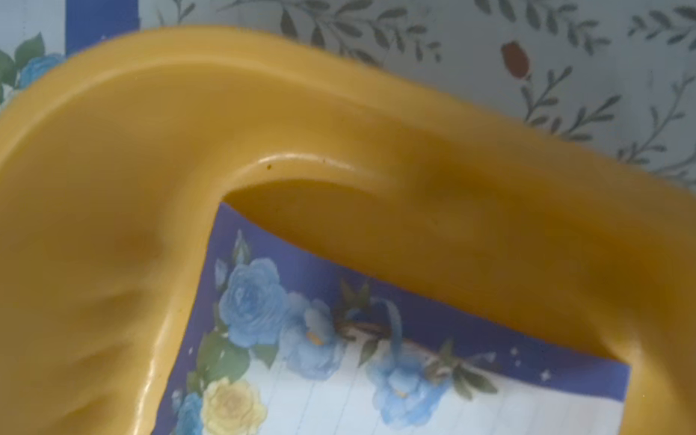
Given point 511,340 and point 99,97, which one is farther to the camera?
point 511,340

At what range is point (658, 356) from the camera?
121 millimetres

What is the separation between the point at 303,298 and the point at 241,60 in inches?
2.65

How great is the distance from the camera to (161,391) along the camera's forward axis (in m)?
0.148

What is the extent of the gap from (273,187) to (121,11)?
0.068 m

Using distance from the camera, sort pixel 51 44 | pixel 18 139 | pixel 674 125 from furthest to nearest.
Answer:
pixel 51 44
pixel 674 125
pixel 18 139

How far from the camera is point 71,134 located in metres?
0.098

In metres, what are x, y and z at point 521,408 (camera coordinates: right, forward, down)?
(0.046, 0.130, 0.046)

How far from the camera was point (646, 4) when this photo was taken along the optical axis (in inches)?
4.96

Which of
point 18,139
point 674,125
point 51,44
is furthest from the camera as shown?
point 51,44

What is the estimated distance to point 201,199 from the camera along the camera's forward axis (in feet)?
0.452

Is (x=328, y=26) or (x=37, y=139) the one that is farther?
(x=328, y=26)

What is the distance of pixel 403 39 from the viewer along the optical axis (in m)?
0.137

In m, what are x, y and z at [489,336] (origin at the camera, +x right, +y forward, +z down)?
(0.037, 0.129, 0.029)

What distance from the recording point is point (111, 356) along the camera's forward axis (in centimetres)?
14.1

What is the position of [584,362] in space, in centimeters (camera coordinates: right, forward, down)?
(6.2, 12.8, 3.5)

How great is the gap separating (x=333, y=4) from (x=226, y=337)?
0.296ft

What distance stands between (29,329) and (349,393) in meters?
0.075

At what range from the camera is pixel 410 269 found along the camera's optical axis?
5.17 inches

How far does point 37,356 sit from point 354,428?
7.7cm

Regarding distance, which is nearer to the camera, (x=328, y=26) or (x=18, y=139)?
(x=18, y=139)

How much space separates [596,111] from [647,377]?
0.214ft

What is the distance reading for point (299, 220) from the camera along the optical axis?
13.5cm
